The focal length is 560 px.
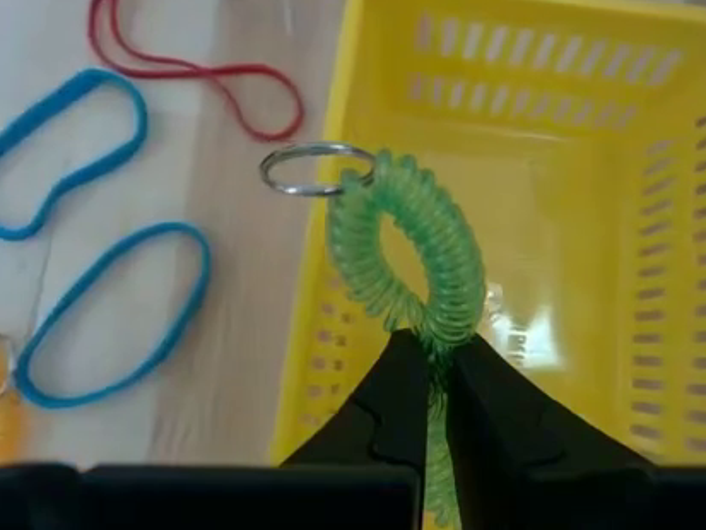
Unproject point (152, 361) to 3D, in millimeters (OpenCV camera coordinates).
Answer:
(-65, 32, 184)

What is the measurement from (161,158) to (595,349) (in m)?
0.16

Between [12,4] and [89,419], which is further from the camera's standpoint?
[12,4]

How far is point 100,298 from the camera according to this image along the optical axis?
190mm

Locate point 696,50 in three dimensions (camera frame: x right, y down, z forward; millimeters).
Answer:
(95, -59, 147)

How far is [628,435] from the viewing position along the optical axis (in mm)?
170

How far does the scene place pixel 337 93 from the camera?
0.14m

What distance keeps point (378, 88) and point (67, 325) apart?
130mm

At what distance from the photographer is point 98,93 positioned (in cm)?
20.2

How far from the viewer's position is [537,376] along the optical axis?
0.18 meters

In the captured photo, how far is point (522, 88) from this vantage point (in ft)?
0.57

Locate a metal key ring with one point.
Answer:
(317, 166)

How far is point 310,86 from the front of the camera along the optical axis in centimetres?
20.1

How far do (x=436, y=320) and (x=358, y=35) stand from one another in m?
0.09

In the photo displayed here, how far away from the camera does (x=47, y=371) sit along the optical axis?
7.32 inches

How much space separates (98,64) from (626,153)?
0.629 feet

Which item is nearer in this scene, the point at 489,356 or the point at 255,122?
the point at 489,356

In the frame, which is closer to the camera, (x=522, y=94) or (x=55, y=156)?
(x=522, y=94)
